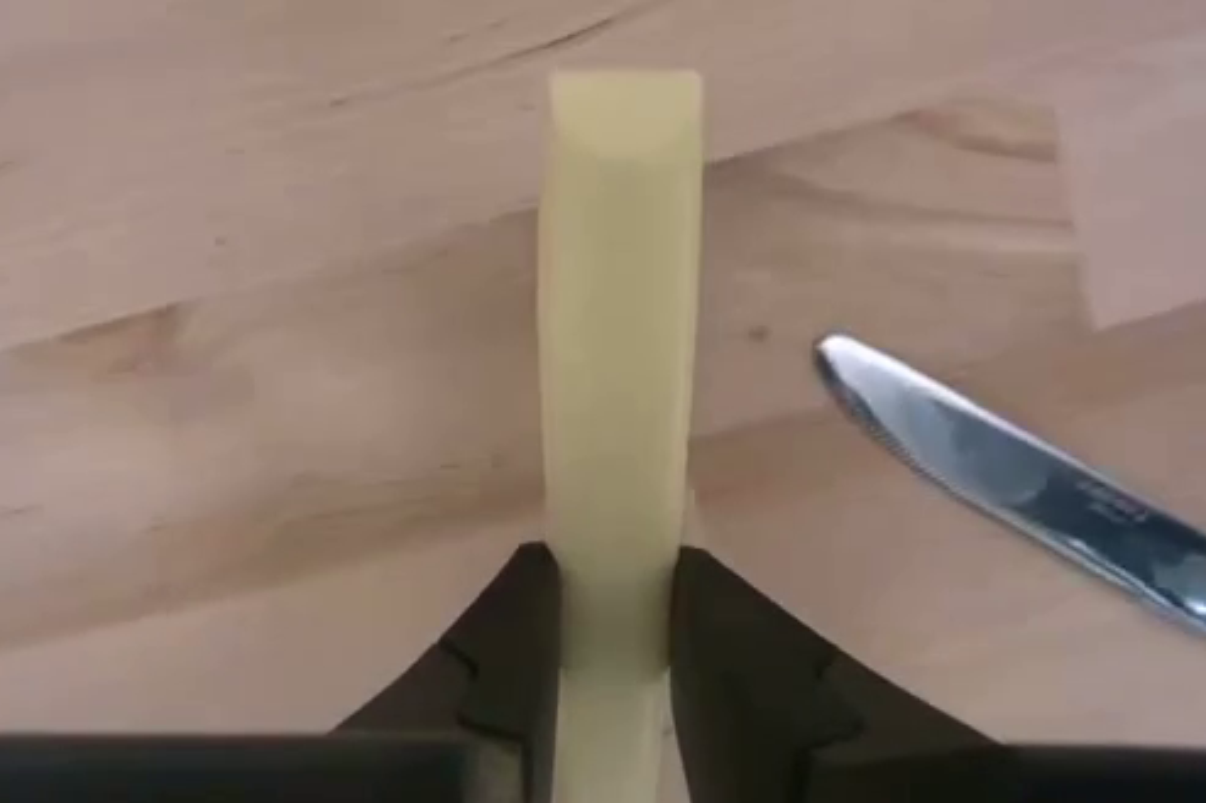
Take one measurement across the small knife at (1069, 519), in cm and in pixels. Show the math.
Real span ~ 1.6 cm
Edges: (1053, 549), (1096, 472)
Span in the image = sqrt((1096 - 1053)**2 + (549 - 472)**2) = 88 px
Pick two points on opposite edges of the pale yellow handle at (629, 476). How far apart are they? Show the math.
Real span ~ 1.7 cm
Edges: (547, 473), (684, 478)
Span in the image = sqrt((684 - 547)**2 + (478 - 473)**2) = 137 px
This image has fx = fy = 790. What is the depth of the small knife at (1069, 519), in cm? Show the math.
Depth = focal length * real span / span in the image = 790 * 1.6 / 88 = 14.4 cm
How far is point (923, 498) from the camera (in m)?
0.145
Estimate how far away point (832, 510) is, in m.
0.145
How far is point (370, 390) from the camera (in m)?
0.137
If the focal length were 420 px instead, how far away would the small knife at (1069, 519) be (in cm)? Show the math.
Depth = focal length * real span / span in the image = 420 * 1.6 / 88 = 7.6 cm
